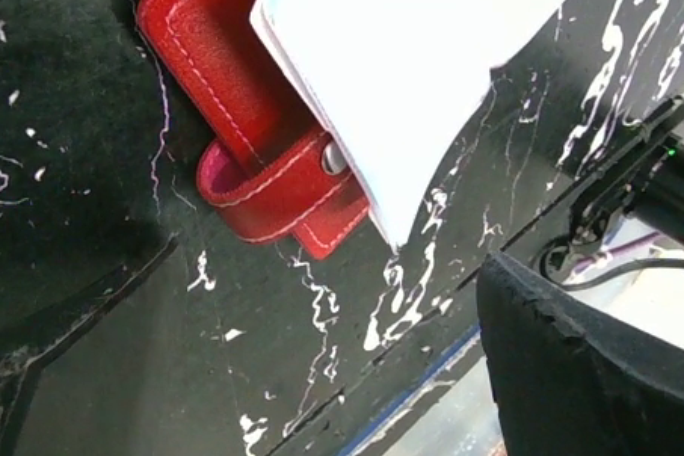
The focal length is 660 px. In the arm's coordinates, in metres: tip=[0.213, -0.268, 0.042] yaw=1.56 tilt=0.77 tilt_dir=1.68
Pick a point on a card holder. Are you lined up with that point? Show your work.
Card holder: at (283, 191)
Spot straight below the gripper: (300, 232)
Error right in the image ~ -0.001 m
Error up in the image ~ 0.013 m
Image right, in the arm's axes = (cos(yaw), sin(yaw)) = (cos(1.56), sin(1.56)) = (0.011, 1.000)
Image up, in the arm's axes = (-sin(yaw), cos(yaw)) = (-1.000, 0.011)
Move = error right * image right + error up * image up = -0.001 * (0.011, 1.000) + 0.013 * (-1.000, 0.011) = (-0.013, -0.001) m
New position = tip + move = (0.213, -0.268) + (-0.013, -0.001) = (0.200, -0.269) m
Length of the move = sqrt((-0.013)**2 + (-0.001)**2) = 0.013 m
Lined up (within 0.02 m)? 0.013 < 0.02, so yes
